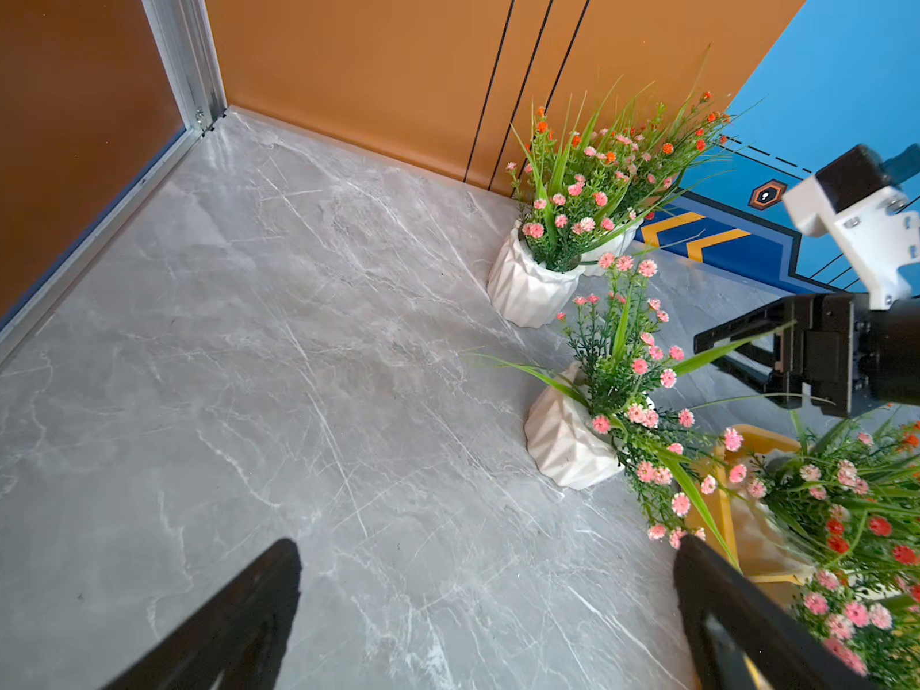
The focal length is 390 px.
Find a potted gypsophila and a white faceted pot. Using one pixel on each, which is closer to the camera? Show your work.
Potted gypsophila: pixel (591, 183), depth ≈ 32.9 cm
White faceted pot: pixel (530, 293), depth ≈ 39.0 cm
Depths: 32.9 < 39.0
Closer: potted gypsophila
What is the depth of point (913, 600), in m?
0.21
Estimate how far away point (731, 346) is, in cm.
27.0
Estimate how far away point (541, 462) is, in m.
0.34
